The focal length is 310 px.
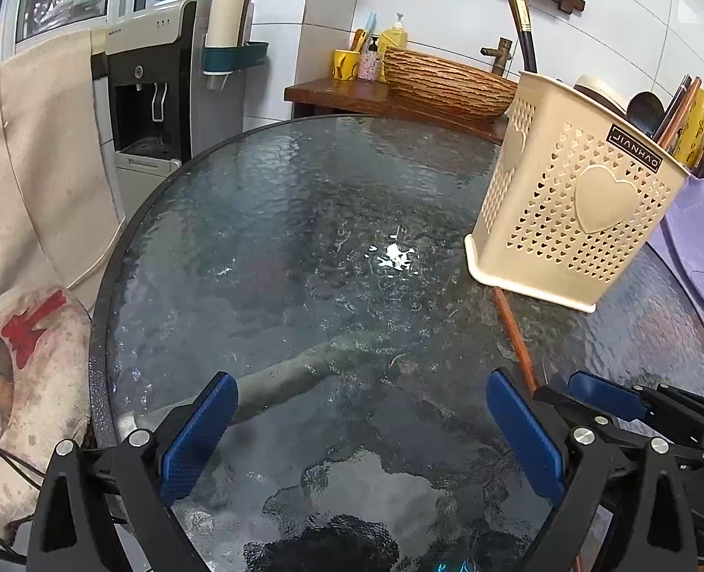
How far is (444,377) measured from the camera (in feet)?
0.53

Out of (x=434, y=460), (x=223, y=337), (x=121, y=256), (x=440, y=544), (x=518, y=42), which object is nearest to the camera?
(x=440, y=544)

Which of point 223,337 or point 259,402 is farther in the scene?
point 223,337

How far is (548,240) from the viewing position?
0.613 feet

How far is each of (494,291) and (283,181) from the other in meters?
0.22

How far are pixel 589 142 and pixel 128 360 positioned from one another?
29.2 centimetres

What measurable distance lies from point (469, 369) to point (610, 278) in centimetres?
15.3

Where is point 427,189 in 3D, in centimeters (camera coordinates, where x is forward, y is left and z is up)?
(32.7, -8.3, 10.7)

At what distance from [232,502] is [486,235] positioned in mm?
228

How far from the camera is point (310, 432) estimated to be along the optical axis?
13.2 cm

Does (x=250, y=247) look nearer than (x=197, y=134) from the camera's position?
Yes

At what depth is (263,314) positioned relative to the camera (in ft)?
0.58

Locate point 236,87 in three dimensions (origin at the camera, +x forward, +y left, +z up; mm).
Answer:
(703, 331, 553)

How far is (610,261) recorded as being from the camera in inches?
7.10

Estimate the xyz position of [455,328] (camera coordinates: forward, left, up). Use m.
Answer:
(0.189, -0.065, -0.027)

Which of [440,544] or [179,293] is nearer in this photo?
[440,544]

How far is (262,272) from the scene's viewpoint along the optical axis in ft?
0.66

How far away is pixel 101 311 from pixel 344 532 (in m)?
0.19

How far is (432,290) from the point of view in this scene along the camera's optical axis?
0.695ft

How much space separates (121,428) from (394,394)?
0.469 feet

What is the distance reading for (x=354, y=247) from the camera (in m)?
0.23

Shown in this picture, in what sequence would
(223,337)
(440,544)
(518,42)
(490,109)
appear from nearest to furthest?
(440,544)
(223,337)
(490,109)
(518,42)

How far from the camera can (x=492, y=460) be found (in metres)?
0.13
